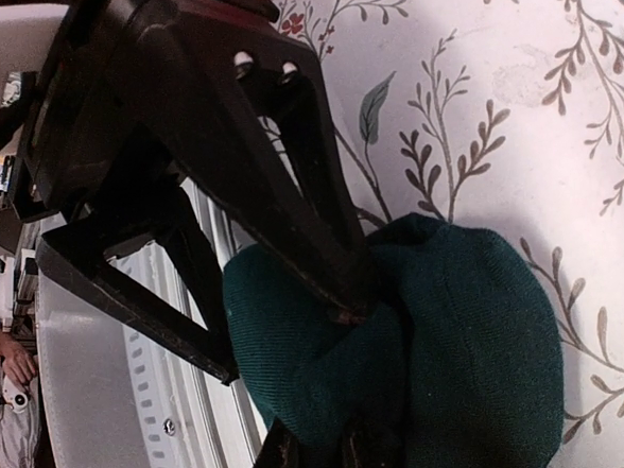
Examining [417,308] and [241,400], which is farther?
[241,400]

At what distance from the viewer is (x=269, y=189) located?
0.067m

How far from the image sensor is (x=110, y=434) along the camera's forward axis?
231 millimetres

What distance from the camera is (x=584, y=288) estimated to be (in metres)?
0.074

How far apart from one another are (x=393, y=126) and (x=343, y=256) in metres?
0.058

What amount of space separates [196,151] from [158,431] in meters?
0.192

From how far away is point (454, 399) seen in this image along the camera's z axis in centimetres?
7.6

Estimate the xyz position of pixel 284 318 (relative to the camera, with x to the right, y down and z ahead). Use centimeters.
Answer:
(-0.6, 2.0, 8.4)

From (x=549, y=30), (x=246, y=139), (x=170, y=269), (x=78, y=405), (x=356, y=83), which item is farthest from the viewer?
(x=78, y=405)

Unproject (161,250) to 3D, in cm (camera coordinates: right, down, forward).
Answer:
(-8.7, 1.0, 19.8)

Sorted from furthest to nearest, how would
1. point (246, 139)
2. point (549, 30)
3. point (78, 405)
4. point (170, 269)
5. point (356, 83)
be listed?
point (78, 405) > point (170, 269) > point (356, 83) > point (549, 30) > point (246, 139)

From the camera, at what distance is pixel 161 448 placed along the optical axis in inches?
7.02

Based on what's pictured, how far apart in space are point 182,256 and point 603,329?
0.138 meters

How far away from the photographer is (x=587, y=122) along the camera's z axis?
7.7cm

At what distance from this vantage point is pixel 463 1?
0.340 feet

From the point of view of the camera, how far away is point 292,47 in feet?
0.289

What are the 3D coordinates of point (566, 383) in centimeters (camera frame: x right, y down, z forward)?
(6.6, 3.9, 7.2)

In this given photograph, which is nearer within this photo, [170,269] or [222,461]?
[222,461]

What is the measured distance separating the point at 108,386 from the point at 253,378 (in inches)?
8.88

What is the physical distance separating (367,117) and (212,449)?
0.540ft

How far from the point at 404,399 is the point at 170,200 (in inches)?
4.27

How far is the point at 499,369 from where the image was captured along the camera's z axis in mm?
70

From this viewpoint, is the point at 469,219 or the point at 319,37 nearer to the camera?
the point at 469,219
